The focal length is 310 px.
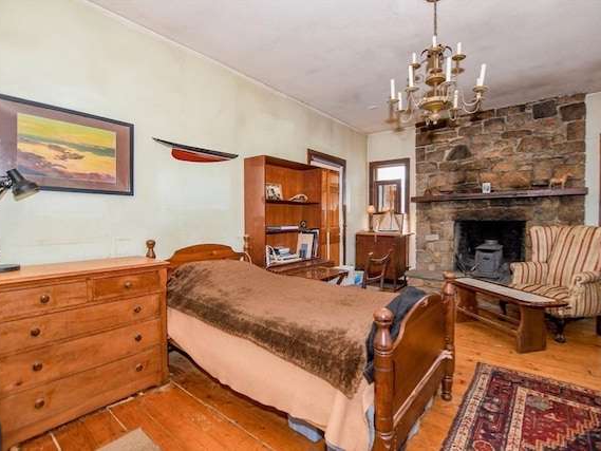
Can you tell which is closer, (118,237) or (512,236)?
(118,237)

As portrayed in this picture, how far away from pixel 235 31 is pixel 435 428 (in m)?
3.20

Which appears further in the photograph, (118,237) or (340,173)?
(340,173)

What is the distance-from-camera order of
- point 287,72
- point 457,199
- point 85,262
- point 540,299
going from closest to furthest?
point 85,262 → point 540,299 → point 287,72 → point 457,199

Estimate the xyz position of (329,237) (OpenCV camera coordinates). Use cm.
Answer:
(37, 15, 397)

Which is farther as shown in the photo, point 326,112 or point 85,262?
point 326,112

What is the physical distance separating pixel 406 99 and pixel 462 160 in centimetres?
151

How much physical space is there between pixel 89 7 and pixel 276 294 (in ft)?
8.00

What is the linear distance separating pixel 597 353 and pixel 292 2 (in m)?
3.89

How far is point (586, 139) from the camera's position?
3.95 metres

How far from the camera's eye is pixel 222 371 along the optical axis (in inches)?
75.4

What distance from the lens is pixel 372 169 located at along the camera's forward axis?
5.81m

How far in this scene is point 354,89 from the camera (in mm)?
3750

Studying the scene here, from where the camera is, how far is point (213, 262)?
2.61 meters

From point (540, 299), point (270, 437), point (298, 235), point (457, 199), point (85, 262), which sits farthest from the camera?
point (457, 199)

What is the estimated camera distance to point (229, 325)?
1.85 m

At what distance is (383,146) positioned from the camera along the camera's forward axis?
18.5 ft

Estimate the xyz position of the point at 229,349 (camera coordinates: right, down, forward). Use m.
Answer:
(-0.43, 0.75, 1.86)

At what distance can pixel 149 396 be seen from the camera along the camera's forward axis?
2.10 meters

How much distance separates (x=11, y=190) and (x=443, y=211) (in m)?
5.12

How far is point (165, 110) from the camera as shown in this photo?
2674mm

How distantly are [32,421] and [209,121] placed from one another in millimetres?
2527

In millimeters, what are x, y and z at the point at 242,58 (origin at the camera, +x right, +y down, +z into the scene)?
(-562, -1621, 3000)
